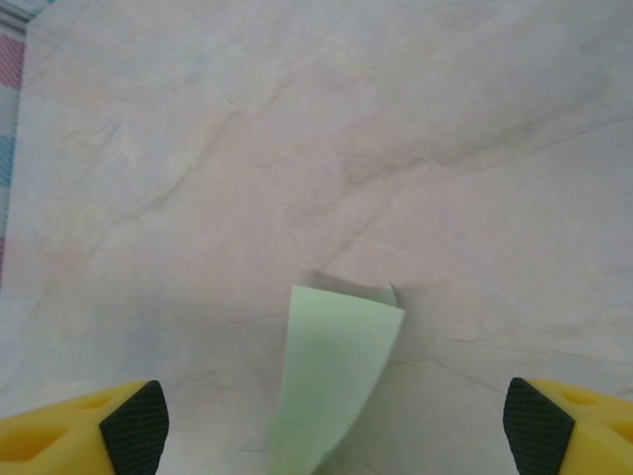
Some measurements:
what depth is the green paper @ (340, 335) at Answer: 27.7 centimeters
what sideways move puts the gripper in line with the green paper? Answer: 0.6 centimeters right
